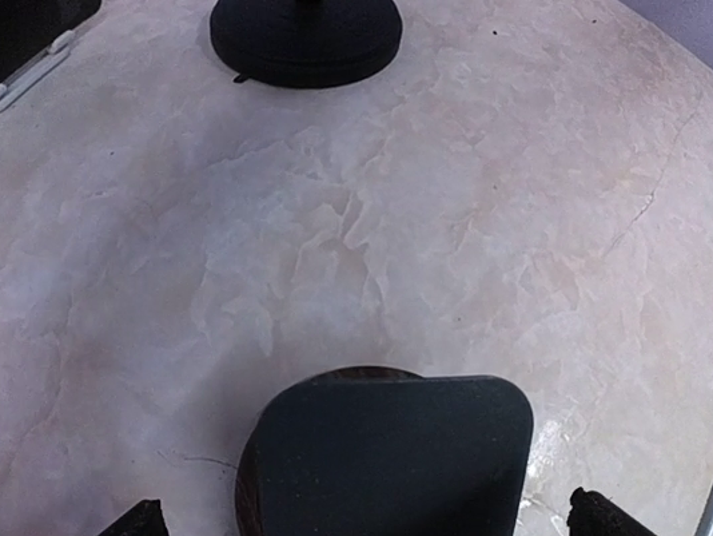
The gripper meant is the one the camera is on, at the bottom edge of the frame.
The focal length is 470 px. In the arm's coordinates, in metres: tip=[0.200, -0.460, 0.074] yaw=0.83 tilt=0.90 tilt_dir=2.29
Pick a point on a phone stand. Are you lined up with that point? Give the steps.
Phone stand: pixel (389, 467)
Going straight down, the gripper lands at: (361, 526)
Gap right in the image ≈ 0.006 m
Gap up in the image ≈ 0.014 m
Image right, in the arm's axes = (cos(yaw), sin(yaw)) = (cos(0.83), sin(0.83)) = (0.675, 0.738)
Image up, in the arm's axes = (-sin(yaw), cos(yaw)) = (-0.738, 0.675)
Move = gap right × image right + gap up × image up = 0.006 × (0.675, 0.738) + 0.014 × (-0.738, 0.675) = (-0.006, 0.014) m
New position = tip + move = (0.200, -0.460) + (-0.006, 0.014) = (0.194, -0.446) m
Distance to move = √((-0.006)² + 0.014²) = 0.015 m
Lined up (within 0.02 m)? 0.015 < 0.02, so yes
